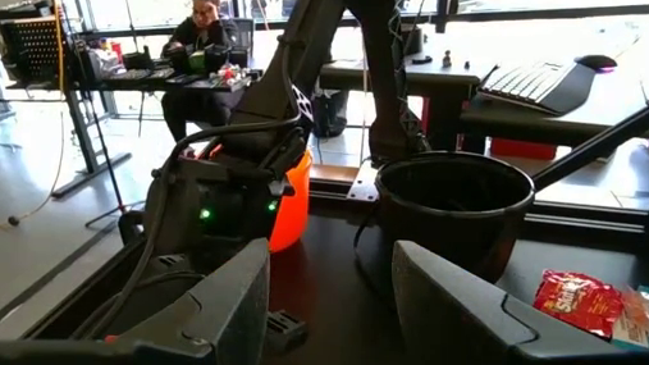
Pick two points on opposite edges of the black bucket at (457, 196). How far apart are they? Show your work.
True span ≈ 18.1 cm
Edges: (380, 171), (517, 231)
Apparent span = √((517 - 380)² + (231 - 171)²) = 150 px
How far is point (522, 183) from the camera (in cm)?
47.8
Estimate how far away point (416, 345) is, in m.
0.085
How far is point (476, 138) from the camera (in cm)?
98.7
